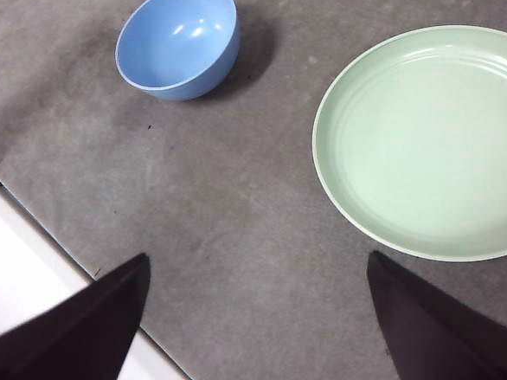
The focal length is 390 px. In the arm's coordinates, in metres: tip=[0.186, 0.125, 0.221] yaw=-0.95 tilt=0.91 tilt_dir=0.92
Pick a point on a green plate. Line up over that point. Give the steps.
Green plate: pixel (421, 125)
Where the gripper would land: (351, 330)
Offset right in the image ≈ 0.076 m
Offset up in the image ≈ 0.160 m
Image right, in the arm's axes = (cos(yaw), sin(yaw)) = (cos(-0.95), sin(-0.95)) = (0.582, -0.813)
Image up, in the arm's axes = (-sin(yaw), cos(yaw)) = (0.813, 0.582)
Move = offset right × image right + offset up × image up = 0.076 × (0.582, -0.813) + 0.160 × (0.813, 0.582) = (0.174, 0.031) m
Goal = tip + move = (0.186, 0.125) + (0.174, 0.031) = (0.360, 0.156) m
Distance to move = √(0.174² + 0.031²) = 0.177 m
Lined up before moving (within 0.02 m)? 0.177 ≥ 0.02, so no
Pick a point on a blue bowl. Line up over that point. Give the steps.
Blue bowl: pixel (179, 41)
Where the gripper would land: (351, 330)
Offset right in the image ≈ -0.158 m
Offset up in the image ≈ 0.306 m
Image right, in the arm's axes = (cos(yaw), sin(yaw)) = (cos(-0.95), sin(-0.95)) = (0.582, -0.813)
Image up, in the arm's axes = (-sin(yaw), cos(yaw)) = (0.813, 0.582)
Move = offset right × image right + offset up × image up = -0.158 × (0.582, -0.813) + 0.306 × (0.813, 0.582) = (0.157, 0.307) m
Goal = tip + move = (0.186, 0.125) + (0.157, 0.307) = (0.343, 0.432) m
Distance to move = √(0.157² + 0.307²) = 0.345 m
Lined up before moving (within 0.02 m)? 0.345 ≥ 0.02, so no
